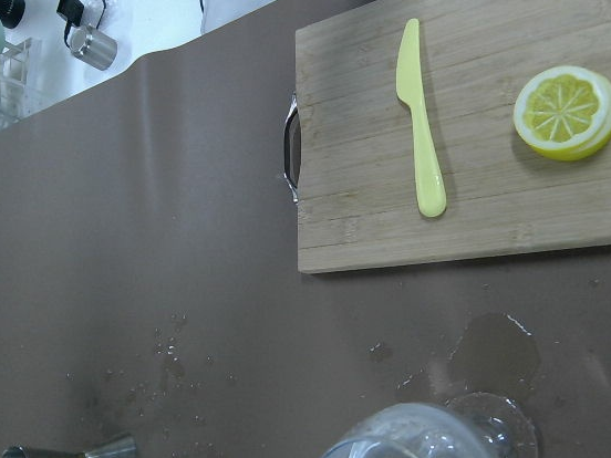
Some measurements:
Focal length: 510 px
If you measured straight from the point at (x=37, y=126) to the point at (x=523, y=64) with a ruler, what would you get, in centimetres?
~66.4 centimetres.
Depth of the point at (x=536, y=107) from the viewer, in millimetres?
~344 millimetres.
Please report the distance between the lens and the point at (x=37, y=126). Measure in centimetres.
~74.7 centimetres.
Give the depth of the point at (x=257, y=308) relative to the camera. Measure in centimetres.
~48.1 centimetres.
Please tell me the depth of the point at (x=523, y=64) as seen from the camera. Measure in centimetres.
~37.4 centimetres.
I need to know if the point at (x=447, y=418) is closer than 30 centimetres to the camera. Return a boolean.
True
